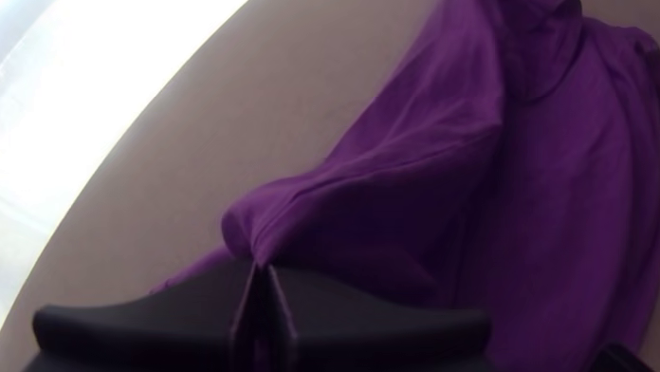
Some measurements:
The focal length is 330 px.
<question>Depth reading at point <36, 53>, in cm? No need to be exact. Leave out the unit.</question>
<answer>25</answer>
<question>Of the two, point <94, 34> and point <475, 110>, which one is farther back?</question>
<answer>point <94, 34></answer>
<question>Give me the depth of point <463, 16>. (in cm) No need to be exact. Leave out the unit.</question>
<answer>22</answer>
<question>Between point <100, 0> and point <371, 87>, which is further from where the shot was taken?</question>
<answer>point <100, 0></answer>
<question>Report the depth value at point <171, 244>. (in cm) No need to be exact. Leave out the unit.</question>
<answer>22</answer>
<question>How far does point <94, 34> sit from point <171, 244>, in cm? No need to be exact. Leave out the unit.</question>
<answer>31</answer>
<question>What is the true 3D distance from point <463, 16> to point <475, 110>, in cm? No need to be exact. Leave out the unit.</question>
<answer>9</answer>
